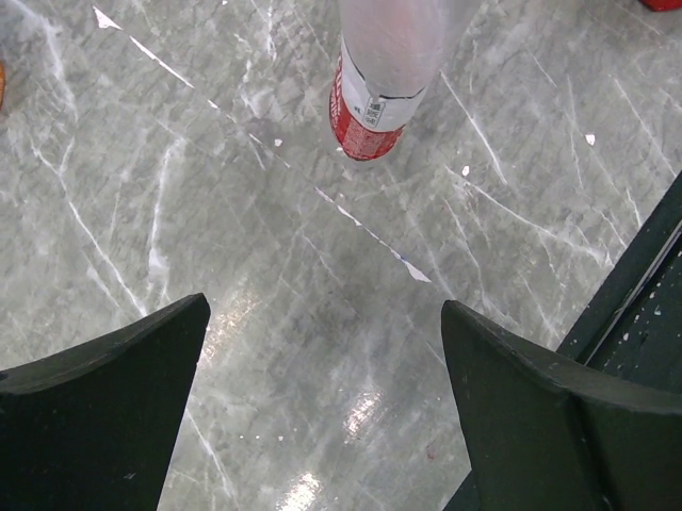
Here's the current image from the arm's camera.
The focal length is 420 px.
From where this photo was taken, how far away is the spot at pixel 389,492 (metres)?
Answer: 0.281 metres.
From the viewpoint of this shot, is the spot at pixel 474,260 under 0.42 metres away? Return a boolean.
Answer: True
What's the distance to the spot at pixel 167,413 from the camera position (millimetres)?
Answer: 120 millimetres.
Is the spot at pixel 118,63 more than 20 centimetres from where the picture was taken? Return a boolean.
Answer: True
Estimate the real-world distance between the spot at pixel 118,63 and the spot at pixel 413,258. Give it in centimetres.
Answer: 26.2 centimetres.
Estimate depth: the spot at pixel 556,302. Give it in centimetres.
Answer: 30.6 centimetres.
